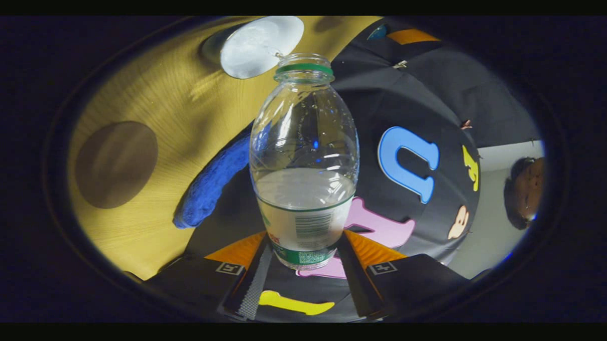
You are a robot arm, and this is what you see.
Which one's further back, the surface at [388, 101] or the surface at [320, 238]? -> the surface at [388, 101]
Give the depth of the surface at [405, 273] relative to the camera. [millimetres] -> 48 millimeters
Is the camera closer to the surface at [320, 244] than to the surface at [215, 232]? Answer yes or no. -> yes
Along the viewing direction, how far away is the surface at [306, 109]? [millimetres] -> 71 millimeters
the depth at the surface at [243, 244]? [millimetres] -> 106 millimeters
